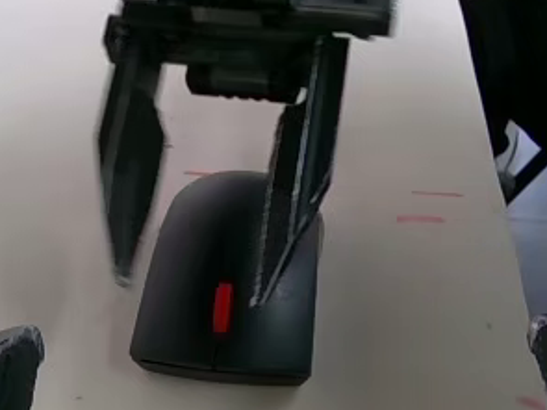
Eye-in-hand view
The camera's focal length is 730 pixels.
measured depth of the spot at (318, 193): 20 centimeters
measured depth of the mouse near (230, 277): 26 centimeters
measured depth of the spot at (401, 279): 28 centimeters
measured depth of the spot at (151, 394): 22 centimeters
